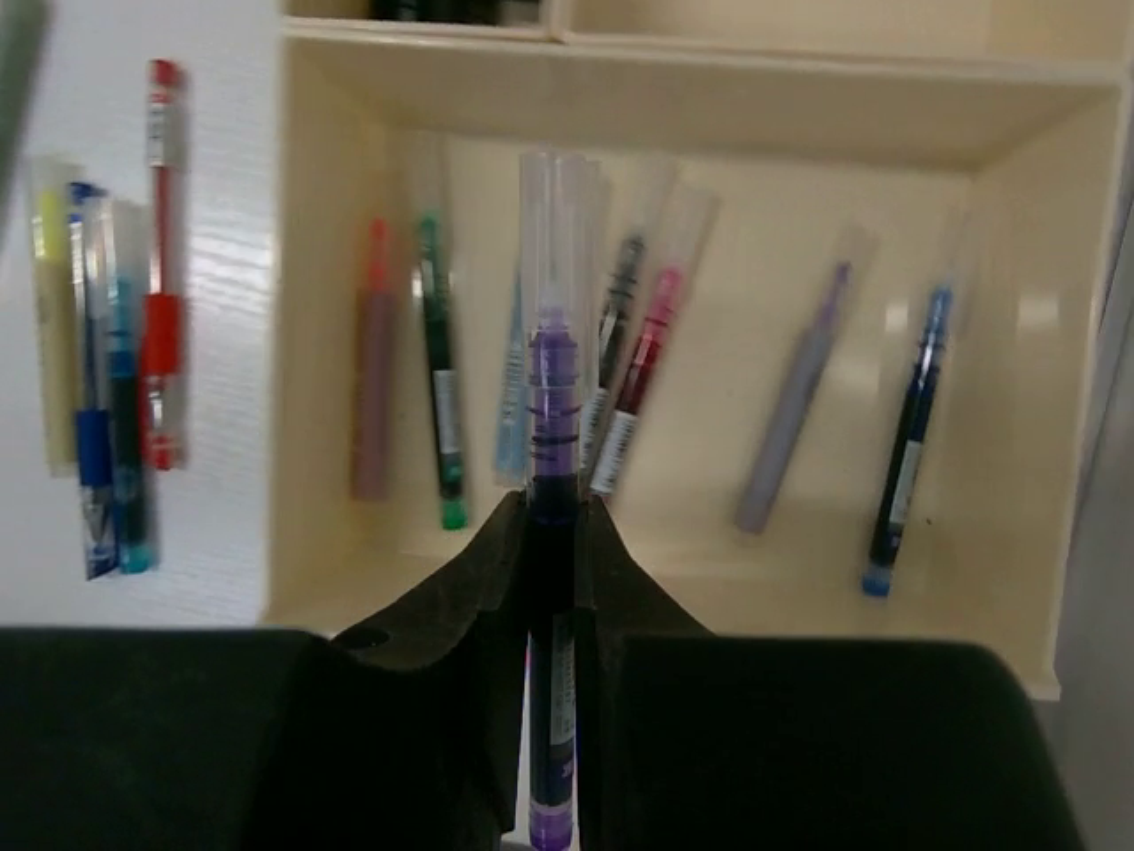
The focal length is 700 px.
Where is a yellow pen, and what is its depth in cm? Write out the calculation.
Pixel: (48, 176)
Opposite edges: (54, 158), (54, 476)
Size in the image = 476 − 158 = 318 px
True size ≈ 11.9 cm
Depth = focal length × true size / size in the image = 700 × 11.9 / 318 = 26.2 cm
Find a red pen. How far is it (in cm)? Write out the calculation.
Pixel: (691, 213)
Opposite edges: (608, 495), (696, 190)
Size in the image = √((696 − 608)² + (495 − 190)²) = 317 px
True size ≈ 11.4 cm
Depth = focal length × true size / size in the image = 700 × 11.4 / 317 = 25.2 cm
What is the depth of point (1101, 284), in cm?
18.4
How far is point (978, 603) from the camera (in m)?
0.225
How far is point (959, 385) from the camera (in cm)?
24.7
